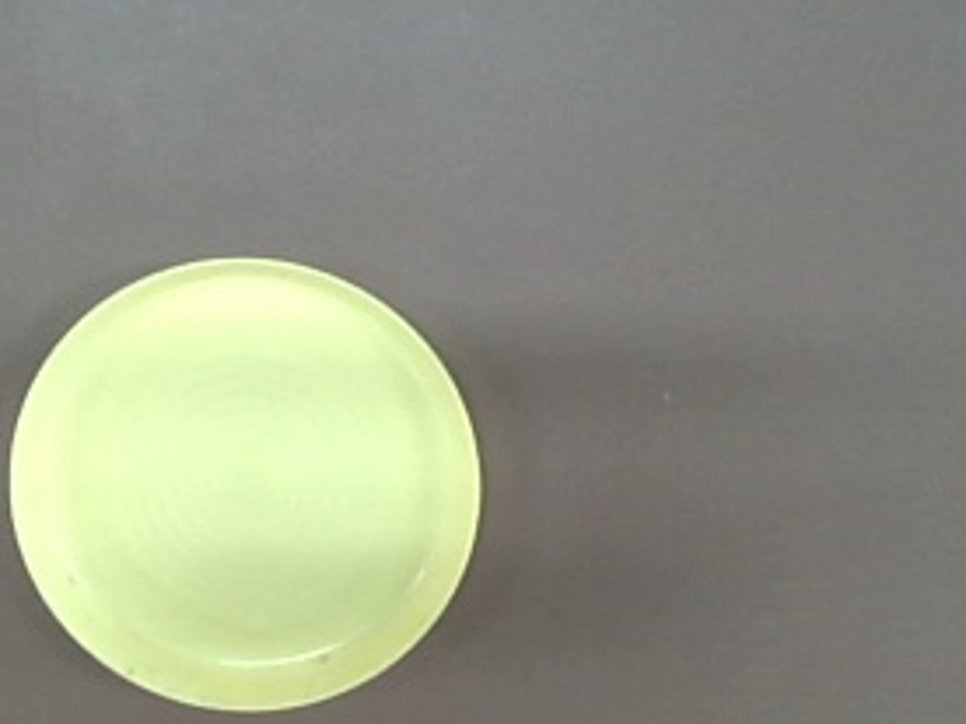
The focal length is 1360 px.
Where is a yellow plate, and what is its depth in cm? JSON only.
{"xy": [243, 442], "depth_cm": 53.8}
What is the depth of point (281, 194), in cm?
51.6
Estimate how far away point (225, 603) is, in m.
0.553
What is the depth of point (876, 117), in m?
0.507
